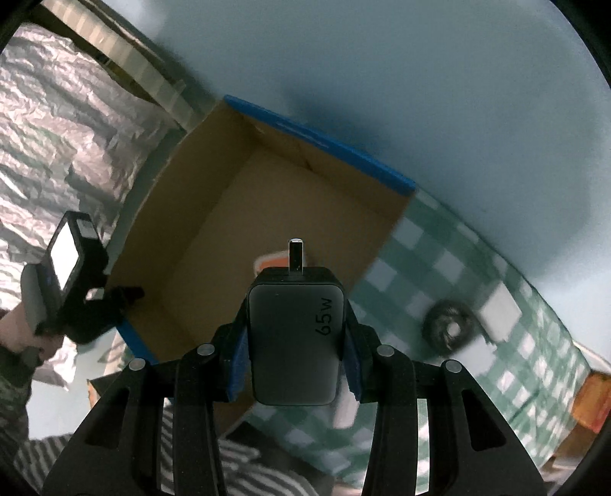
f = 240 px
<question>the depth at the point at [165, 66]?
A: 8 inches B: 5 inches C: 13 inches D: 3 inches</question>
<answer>C: 13 inches</answer>
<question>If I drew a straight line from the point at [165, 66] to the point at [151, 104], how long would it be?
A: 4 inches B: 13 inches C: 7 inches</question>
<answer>A: 4 inches</answer>
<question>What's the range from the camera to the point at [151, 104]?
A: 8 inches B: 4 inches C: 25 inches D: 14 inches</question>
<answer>D: 14 inches</answer>
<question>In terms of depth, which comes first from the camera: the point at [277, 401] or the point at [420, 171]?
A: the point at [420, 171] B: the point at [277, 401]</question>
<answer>B: the point at [277, 401]</answer>
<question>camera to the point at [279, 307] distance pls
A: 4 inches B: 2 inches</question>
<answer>A: 4 inches</answer>
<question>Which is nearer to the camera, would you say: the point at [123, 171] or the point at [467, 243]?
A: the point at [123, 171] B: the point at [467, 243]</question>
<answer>B: the point at [467, 243]</answer>
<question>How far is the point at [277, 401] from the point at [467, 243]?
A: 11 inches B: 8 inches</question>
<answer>A: 11 inches</answer>
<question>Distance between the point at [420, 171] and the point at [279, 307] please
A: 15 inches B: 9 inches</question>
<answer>B: 9 inches</answer>
